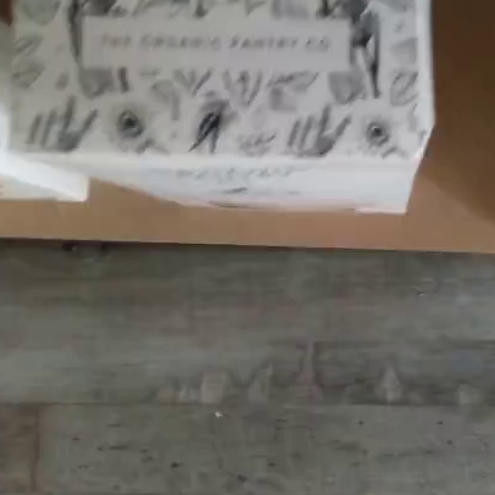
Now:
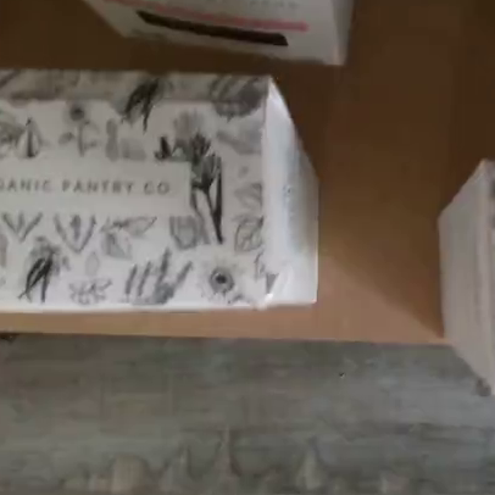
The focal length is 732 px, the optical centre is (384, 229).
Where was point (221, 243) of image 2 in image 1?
[377, 97]
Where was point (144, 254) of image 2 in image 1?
[306, 108]
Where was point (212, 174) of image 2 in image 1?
[370, 31]
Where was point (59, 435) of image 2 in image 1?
[151, 348]
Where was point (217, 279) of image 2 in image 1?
[373, 132]
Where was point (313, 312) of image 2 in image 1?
[404, 223]
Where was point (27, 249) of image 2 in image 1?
[198, 104]
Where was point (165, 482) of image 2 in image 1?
[252, 392]
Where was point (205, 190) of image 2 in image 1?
[363, 46]
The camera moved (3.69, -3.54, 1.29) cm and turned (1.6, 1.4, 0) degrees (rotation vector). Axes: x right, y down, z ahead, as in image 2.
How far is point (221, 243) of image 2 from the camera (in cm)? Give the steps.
Same point in image 1: (377, 97)
Lens distortion: small
With the camera's turn undone = (377, 97) rotated by (-1.6, -1.4, 0) degrees = (359, 118)
Parallax in x = 359 - 221 = 138 px
Pixels from centre = 359 - 384 = -25 px
Depth = (focal length * move right - pixels from centre * move ahead) / parallax = (732 * 3.69 - (-25) * 1.29) / 138 = (2701.08 - (-32.25)) / 138 = 2733.33 / 138 = 19.8 cm
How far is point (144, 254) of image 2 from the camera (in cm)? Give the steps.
Same point in image 1: (306, 108)
Lens distortion: small
With the camera's turn undone = (306, 108) rotated by (-1.6, -1.4, 0) degrees = (288, 129)
Parallax in x = 288 - 144 = 144 px
Pixels from centre = 288 - 384 = -96 px
Depth = (focal length * move right - pixels from centre * move ahead) / parallax = (732 * 3.69 - (-96) * 1.29) / 144 = (2701.08 - (-123.84)) / 144 = 2824.92 / 144 = 19.6 cm
